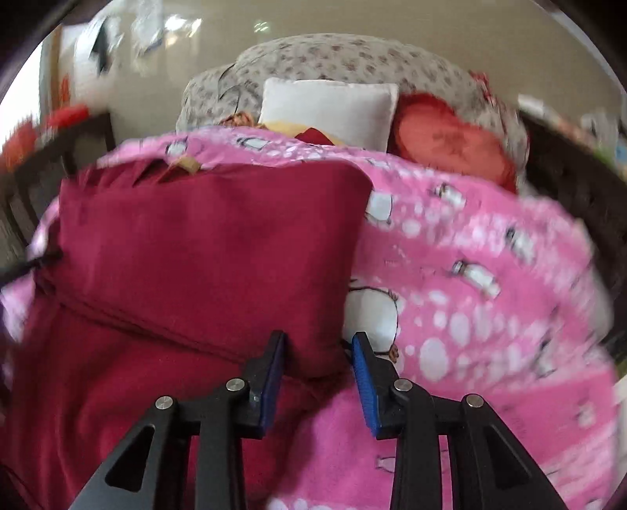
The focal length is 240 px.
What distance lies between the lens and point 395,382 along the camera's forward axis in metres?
0.076

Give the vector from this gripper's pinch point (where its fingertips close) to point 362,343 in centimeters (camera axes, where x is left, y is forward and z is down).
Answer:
(-2.0, -2.5, -0.7)

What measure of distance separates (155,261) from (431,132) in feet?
2.310

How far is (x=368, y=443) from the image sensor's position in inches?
3.80

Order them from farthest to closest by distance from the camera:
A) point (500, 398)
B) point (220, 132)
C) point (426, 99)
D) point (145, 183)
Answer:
point (426, 99)
point (220, 132)
point (145, 183)
point (500, 398)

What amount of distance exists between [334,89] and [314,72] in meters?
0.131

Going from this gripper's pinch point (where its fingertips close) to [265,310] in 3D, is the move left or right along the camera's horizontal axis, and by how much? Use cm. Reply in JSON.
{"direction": "left", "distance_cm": 2.5}

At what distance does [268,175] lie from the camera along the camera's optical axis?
0.177 meters

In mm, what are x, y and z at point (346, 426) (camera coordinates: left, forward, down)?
(-15, 102, 73)

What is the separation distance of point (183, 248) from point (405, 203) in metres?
0.204

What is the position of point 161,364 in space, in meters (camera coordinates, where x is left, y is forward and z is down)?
(0.092, 0.117, 0.052)

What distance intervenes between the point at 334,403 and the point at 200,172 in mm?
248

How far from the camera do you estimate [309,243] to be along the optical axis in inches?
4.88

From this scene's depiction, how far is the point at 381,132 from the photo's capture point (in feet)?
1.833

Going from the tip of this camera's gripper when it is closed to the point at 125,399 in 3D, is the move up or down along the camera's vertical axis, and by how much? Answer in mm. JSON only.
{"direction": "down", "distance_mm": 38}

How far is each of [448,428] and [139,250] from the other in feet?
0.682

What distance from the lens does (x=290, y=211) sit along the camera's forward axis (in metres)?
0.143

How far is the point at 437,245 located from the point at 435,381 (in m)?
0.135

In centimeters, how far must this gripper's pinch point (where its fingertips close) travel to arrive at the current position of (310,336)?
2.8

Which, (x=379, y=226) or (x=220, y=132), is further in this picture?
(x=220, y=132)

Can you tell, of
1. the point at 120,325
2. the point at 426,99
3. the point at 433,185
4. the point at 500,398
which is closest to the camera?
the point at 500,398

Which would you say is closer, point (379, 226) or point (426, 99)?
point (379, 226)

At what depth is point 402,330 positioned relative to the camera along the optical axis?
0.392 feet

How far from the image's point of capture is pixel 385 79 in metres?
0.536

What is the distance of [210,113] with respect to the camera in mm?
649

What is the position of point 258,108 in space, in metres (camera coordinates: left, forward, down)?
(0.185, 0.627, -0.548)

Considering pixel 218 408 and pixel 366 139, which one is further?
pixel 366 139
